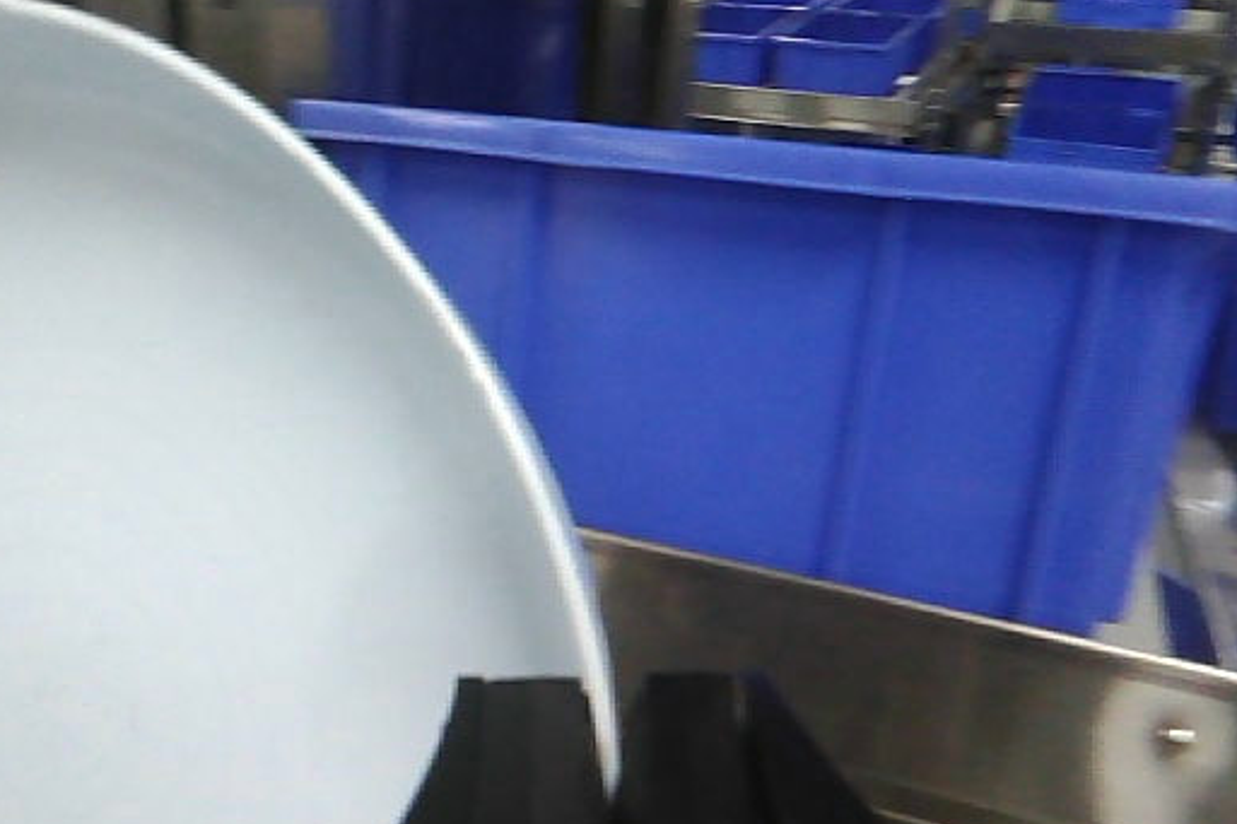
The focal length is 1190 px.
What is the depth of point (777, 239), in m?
0.413
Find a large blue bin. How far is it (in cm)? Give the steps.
Pixel: (796, 352)
Opposite edges: (748, 563), (786, 146)
Size in the image = √((786 − 748)² + (563 − 146)²) = 419 px
Actual size ≈ 15.3 cm
Depth = focal length × actual size ÷ size in the image = 1190 × 15.3 ÷ 419 = 43.5 cm
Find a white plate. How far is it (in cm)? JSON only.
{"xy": [121, 569], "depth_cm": 16.8}
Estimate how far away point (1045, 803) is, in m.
0.419
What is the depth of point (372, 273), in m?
0.147
